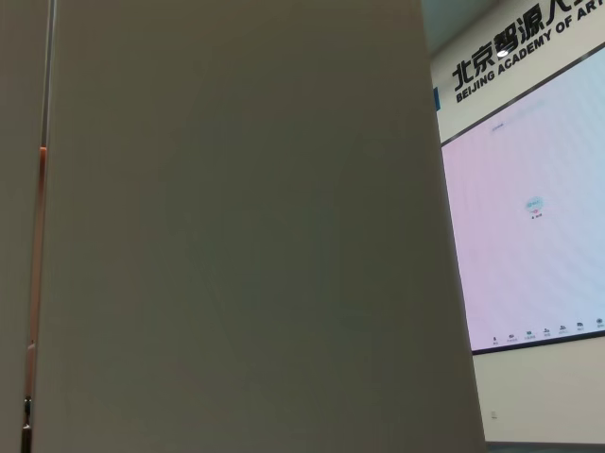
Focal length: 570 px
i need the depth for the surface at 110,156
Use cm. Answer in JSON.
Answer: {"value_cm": 45.3}
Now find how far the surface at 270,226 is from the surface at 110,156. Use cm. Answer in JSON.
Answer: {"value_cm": 14.3}
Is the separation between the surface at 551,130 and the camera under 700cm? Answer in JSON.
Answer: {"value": true}
